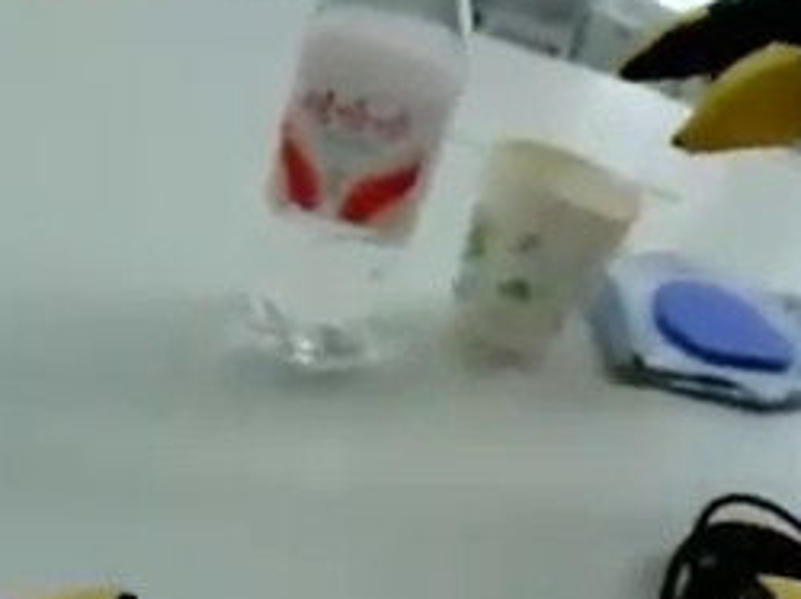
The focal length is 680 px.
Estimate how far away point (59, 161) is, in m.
0.32
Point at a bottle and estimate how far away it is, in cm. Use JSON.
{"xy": [386, 46], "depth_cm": 18.9}
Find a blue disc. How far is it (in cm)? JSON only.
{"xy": [712, 321], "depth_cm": 37.5}
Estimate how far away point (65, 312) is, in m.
0.23
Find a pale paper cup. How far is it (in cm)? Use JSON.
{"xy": [555, 216], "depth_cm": 25.5}
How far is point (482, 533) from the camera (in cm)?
21.1
